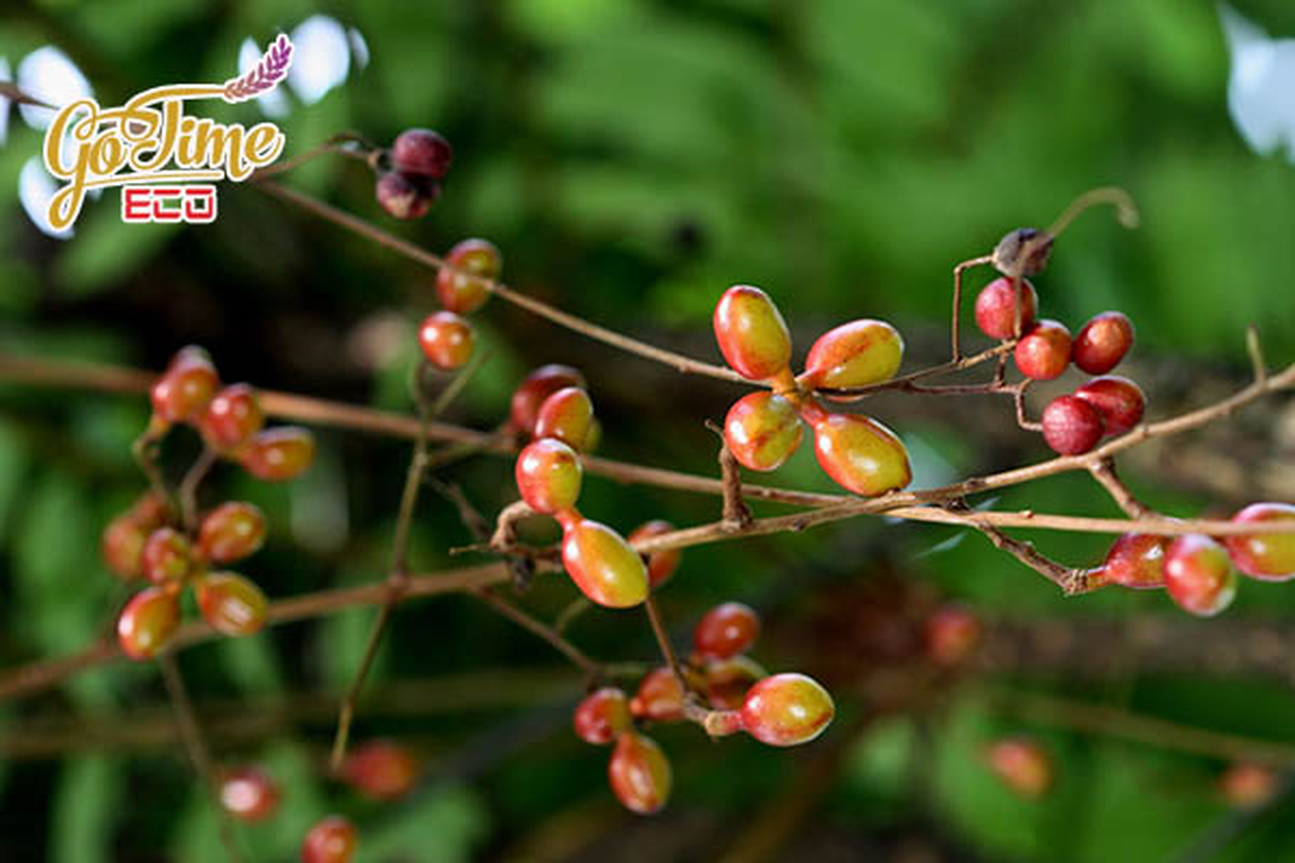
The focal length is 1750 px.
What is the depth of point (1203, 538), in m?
0.19
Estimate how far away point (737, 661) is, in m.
0.25
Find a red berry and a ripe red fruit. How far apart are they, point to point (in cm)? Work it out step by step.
Red berry: pixel (786, 710), depth: about 21.5 cm
Ripe red fruit: pixel (860, 451), depth: about 20.3 cm
Gap across the image: about 3.3 cm
Depth gap = 21.5 - 20.3 = 1.2 cm
Straight-line distance = sqrt(gap across the image^2 + depth gap^2) = sqrt(3.3^2 + 1.2^2) = 3.5 cm
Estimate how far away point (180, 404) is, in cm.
27.1
